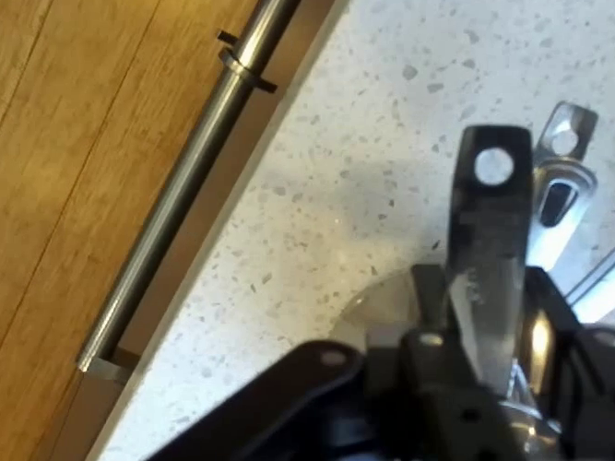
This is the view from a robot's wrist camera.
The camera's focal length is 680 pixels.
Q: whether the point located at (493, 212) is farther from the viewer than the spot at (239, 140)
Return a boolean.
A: false
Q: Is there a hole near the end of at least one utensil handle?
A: Yes, there is.
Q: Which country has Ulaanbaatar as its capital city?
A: Ulaanbaatar is the capital city of Mongolia.
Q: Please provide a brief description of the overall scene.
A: The photo looks down on a pale, speckled countertop with several utensil handles gathered at the right. A long metal bar runs along the front of the counter on the left, above a wooden floor. Dark parts of what appears to be the gripper are visible at the bottom.
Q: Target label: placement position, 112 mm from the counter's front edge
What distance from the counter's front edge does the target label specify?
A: 112 mm
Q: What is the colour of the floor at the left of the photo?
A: Warm golden brown.
